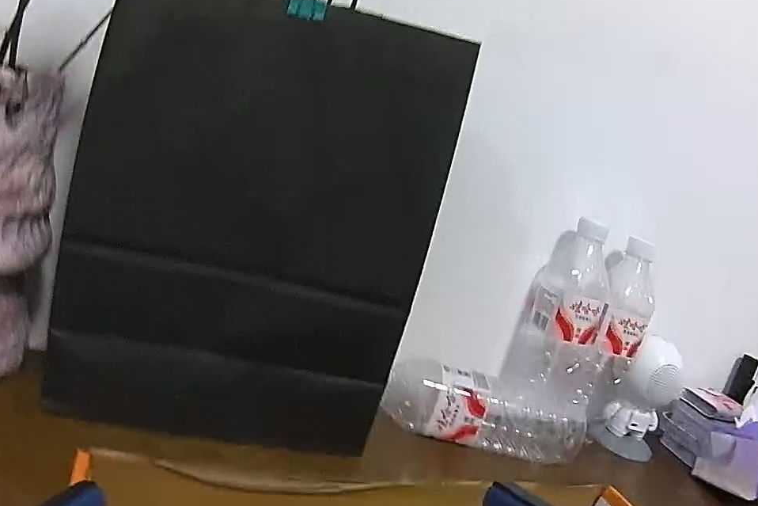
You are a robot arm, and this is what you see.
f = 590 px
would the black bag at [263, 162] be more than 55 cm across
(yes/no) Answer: no
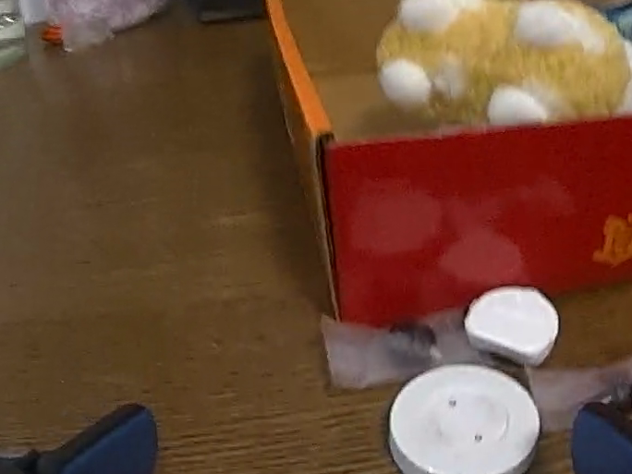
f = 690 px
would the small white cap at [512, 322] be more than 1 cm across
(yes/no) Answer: yes
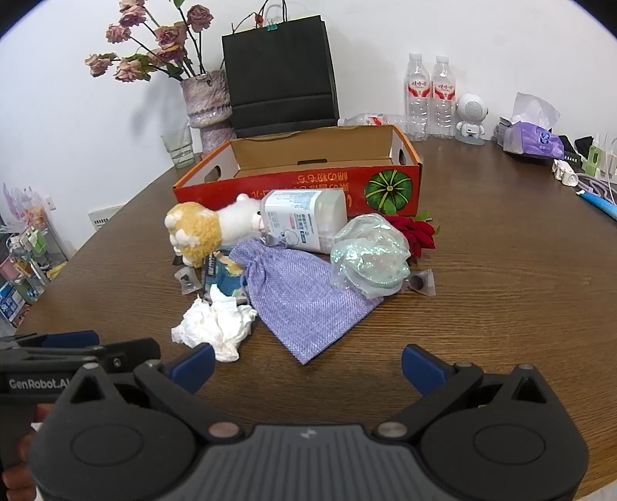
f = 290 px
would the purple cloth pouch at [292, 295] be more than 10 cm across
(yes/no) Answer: no
